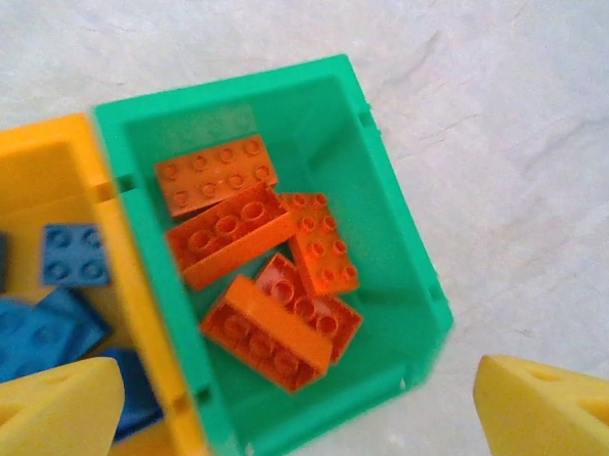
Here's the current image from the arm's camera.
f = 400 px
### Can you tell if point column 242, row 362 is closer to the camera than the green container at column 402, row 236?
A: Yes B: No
B

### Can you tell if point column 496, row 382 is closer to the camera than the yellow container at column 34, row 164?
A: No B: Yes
B

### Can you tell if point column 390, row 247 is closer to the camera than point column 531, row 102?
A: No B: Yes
B

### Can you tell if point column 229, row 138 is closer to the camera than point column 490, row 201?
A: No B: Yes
B

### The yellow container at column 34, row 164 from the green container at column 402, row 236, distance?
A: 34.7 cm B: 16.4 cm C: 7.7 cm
B

